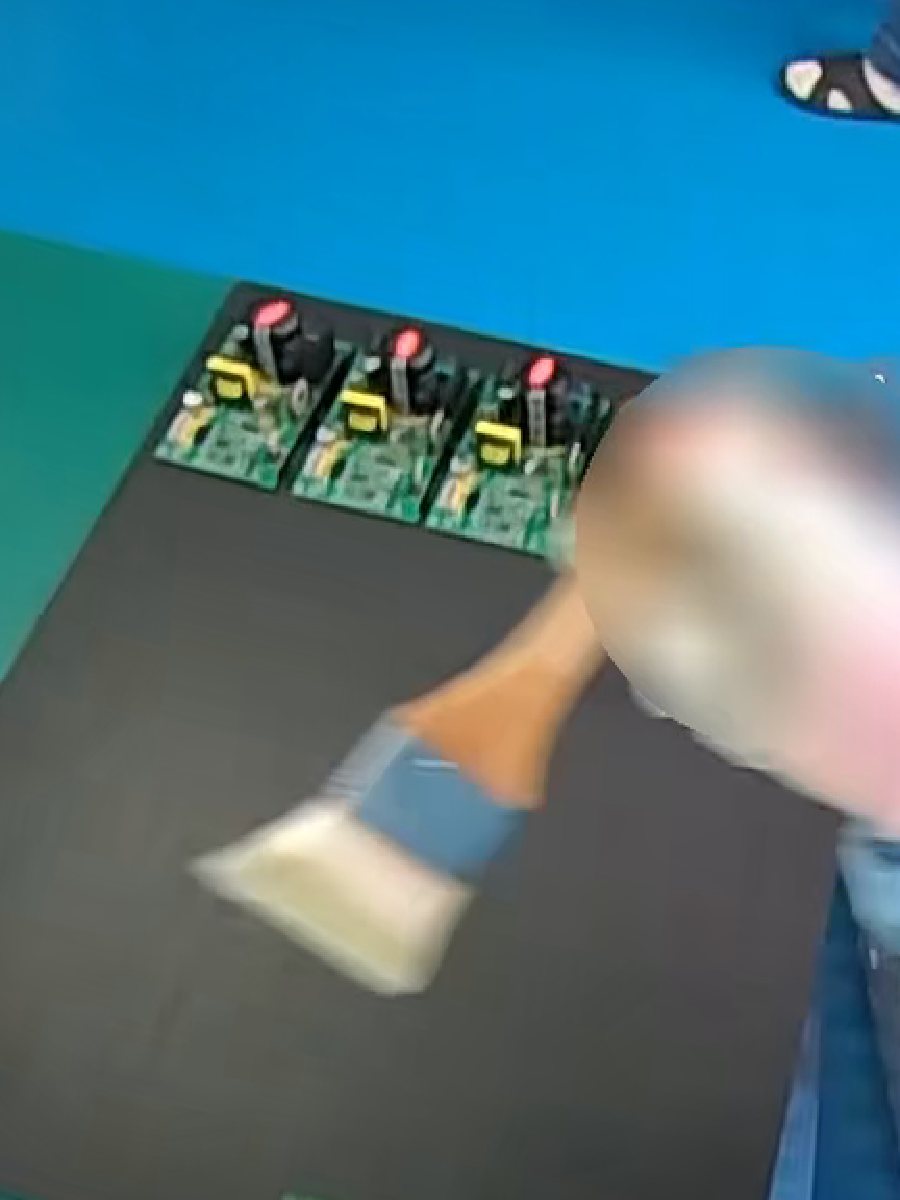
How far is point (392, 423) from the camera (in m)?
0.735
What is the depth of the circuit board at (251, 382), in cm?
76.6
